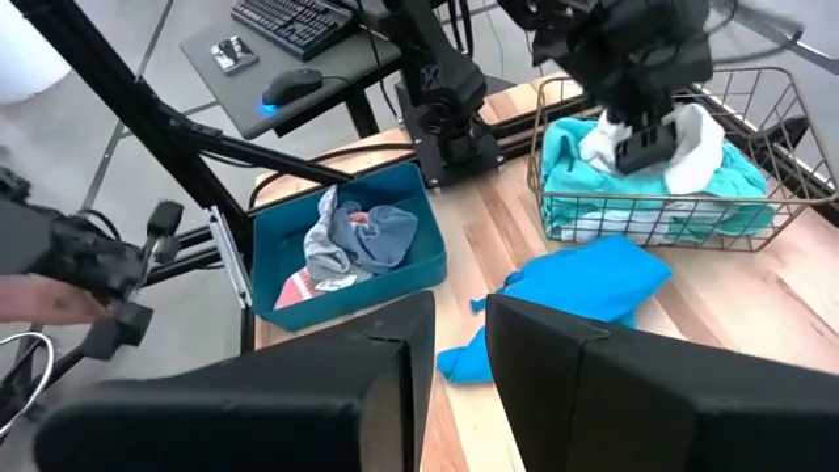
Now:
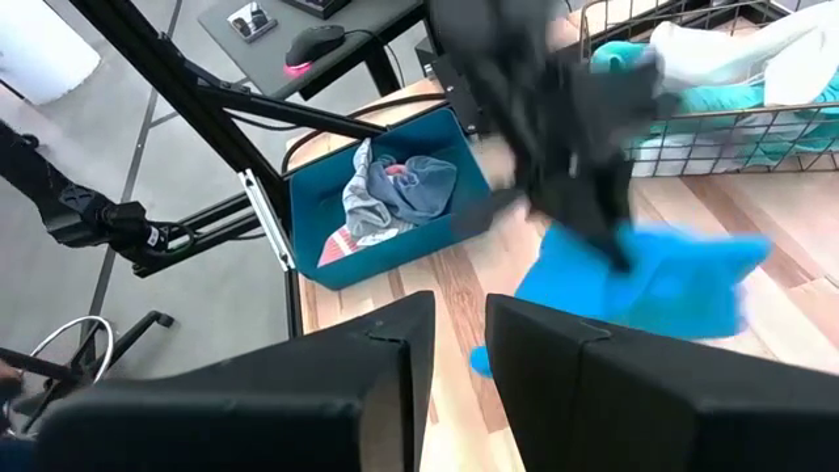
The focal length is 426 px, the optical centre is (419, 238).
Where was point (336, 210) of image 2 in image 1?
[298, 250]
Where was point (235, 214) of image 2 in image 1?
[197, 246]
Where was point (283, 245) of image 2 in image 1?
[243, 282]
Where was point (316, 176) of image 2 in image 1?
[281, 216]
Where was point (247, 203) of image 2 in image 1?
[209, 237]
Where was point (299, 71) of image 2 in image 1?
[275, 110]
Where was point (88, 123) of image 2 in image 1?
[53, 129]
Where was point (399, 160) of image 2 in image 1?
[363, 207]
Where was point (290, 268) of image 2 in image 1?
[247, 305]
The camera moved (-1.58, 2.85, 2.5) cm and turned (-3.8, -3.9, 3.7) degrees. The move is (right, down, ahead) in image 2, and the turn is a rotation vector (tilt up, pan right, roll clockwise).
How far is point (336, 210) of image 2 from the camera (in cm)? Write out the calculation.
Same point in image 1: (298, 250)
Lens distortion: small
Corrected for the turn = (298, 250) rotated by (3.8, 3.9, -3.7) degrees = (329, 229)
Disparity in y = 229 - 210 = 19 px
Pixels from centre = 229 - 238 = -9 px
Depth = (focal length · move down - pixels from centre · move ahead) / disparity = (426 · 2.85 - (-9) · 2.5) / 19 = (1214.1 - (-22.5)) / 19 = 1236.6 / 19 = 65.1 cm
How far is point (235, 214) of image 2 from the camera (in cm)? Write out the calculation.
Same point in image 1: (197, 246)
Lens distortion: small
Corrected for the turn = (197, 246) rotated by (3.8, 3.9, -3.7) degrees = (233, 231)
Disparity in y = 231 - 214 = 17 px
Pixels from centre = 231 - 238 = -7 px
Depth = (focal length · move down - pixels from centre · move ahead) / disparity = (426 · 2.85 - (-7) · 2.5) / 17 = (1214.1 - (-17.5)) / 17 = 1231.6 / 17 = 72.4 cm
